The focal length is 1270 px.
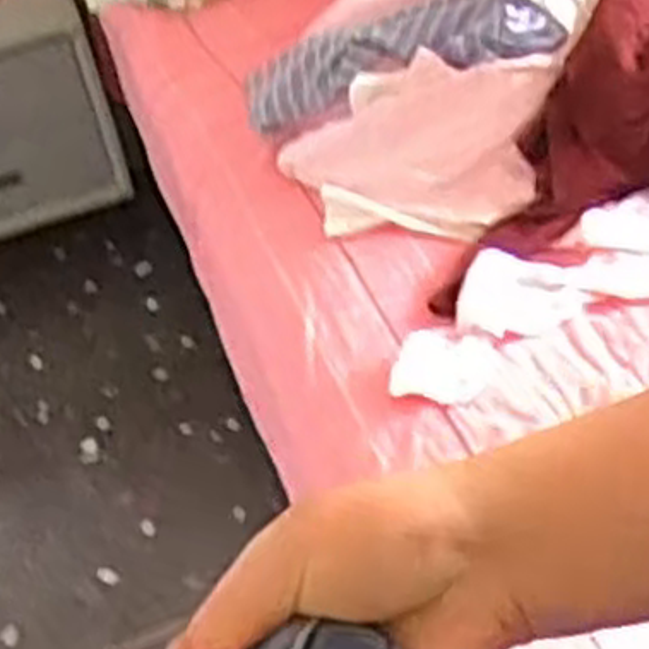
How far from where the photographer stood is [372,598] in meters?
0.394

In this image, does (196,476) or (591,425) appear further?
(196,476)

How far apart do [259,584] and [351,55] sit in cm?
103.5

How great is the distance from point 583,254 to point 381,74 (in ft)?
1.005

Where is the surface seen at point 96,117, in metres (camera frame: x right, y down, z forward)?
(-0.368, -0.336, 2.056)

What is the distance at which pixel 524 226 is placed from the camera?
4.066 ft

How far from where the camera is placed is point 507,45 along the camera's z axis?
127.0 centimetres

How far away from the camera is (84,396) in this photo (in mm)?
1953

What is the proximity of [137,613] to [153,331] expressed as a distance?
0.513m

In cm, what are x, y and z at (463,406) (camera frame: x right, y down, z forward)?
(11.8, 7.0, 108.3)

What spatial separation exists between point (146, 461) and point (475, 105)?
2.670 feet

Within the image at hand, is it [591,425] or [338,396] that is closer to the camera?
[591,425]

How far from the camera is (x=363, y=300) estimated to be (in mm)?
1231

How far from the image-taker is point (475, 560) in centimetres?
39.1

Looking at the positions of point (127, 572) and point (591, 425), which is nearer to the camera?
point (591, 425)

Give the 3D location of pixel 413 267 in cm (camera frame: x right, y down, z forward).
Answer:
(8.8, -5.6, 125.4)

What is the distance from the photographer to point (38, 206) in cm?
214.8

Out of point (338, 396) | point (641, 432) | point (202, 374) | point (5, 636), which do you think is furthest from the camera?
point (202, 374)

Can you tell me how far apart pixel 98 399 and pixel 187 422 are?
15.6 cm

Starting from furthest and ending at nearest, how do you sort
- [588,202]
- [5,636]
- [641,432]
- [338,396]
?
[5,636] > [588,202] > [338,396] > [641,432]

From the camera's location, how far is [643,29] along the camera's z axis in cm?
128.1

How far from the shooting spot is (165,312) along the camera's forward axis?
207.2 cm

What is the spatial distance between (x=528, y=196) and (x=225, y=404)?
735 mm
